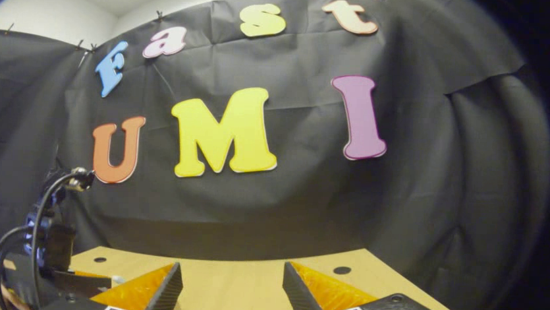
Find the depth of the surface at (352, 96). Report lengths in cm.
63.4 centimeters
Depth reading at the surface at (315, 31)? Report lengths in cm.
71.1 centimeters
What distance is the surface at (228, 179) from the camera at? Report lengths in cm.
65.9 centimeters
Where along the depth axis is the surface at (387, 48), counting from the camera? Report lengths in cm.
62.9 centimeters
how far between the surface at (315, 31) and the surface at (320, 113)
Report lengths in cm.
42.2 centimeters
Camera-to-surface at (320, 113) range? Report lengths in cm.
64.7 centimeters
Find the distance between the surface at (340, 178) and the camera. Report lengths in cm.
62.5 centimeters
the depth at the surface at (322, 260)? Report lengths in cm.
59.0 centimeters
